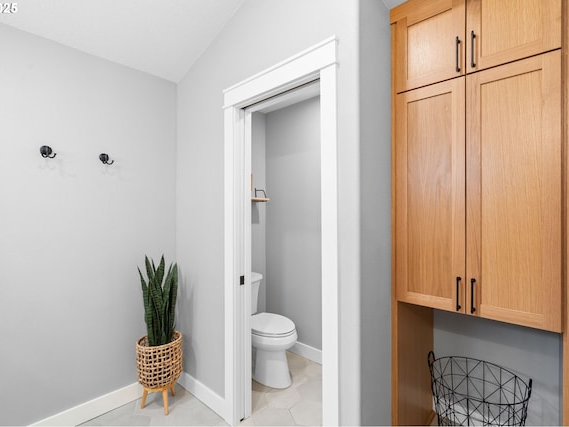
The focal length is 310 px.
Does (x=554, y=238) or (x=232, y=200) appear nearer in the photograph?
(x=554, y=238)

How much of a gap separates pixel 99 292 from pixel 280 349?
1.29 m

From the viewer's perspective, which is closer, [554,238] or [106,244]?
[554,238]

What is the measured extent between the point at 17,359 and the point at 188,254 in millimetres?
1078

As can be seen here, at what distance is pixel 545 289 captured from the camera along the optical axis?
1.11m

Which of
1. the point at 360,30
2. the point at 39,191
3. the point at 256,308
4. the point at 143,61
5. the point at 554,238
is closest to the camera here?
the point at 554,238

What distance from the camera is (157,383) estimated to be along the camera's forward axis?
1.94 meters

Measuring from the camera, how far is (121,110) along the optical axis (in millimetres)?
2138

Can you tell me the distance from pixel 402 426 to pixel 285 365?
3.22 ft

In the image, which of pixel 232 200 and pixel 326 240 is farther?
pixel 232 200

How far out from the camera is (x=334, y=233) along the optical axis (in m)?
1.36

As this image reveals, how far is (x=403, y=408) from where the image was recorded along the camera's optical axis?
156 cm

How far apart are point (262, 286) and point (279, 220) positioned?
0.72 meters

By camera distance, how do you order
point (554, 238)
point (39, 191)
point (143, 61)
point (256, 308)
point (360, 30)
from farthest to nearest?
1. point (256, 308)
2. point (143, 61)
3. point (39, 191)
4. point (360, 30)
5. point (554, 238)

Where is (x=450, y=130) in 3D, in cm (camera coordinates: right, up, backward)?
(74, 37, -135)

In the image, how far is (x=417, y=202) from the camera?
1440 mm

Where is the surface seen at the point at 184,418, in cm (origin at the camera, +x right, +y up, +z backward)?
(-63, -130, -195)

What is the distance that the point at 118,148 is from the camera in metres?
2.13

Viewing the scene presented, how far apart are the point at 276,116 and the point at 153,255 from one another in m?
1.75

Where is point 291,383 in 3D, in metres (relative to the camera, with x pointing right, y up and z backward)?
(0.06, -1.31, -2.34)

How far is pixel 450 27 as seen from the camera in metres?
1.34

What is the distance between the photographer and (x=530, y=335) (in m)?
1.53

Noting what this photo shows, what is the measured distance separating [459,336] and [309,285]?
4.21ft
